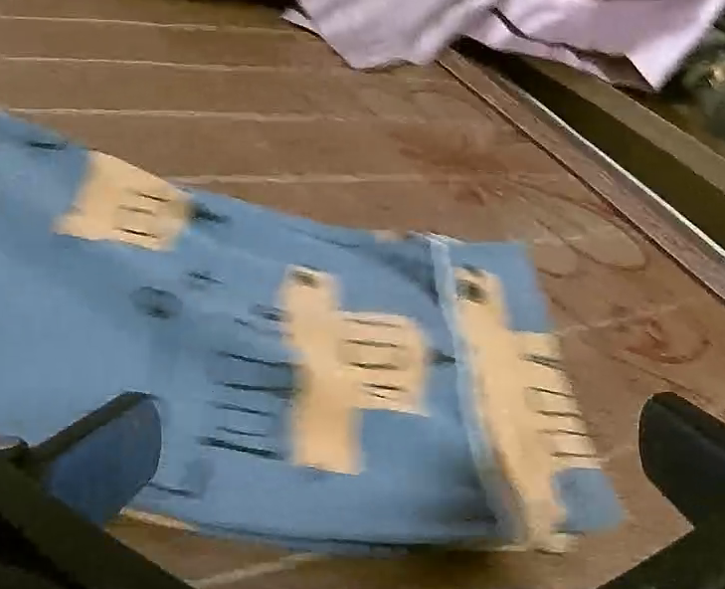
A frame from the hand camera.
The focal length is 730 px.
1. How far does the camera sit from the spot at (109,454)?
About 108 mm.
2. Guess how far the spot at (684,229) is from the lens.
It's 407 mm away.
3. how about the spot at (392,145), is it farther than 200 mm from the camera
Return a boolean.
True
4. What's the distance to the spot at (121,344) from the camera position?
It's 208 mm away.
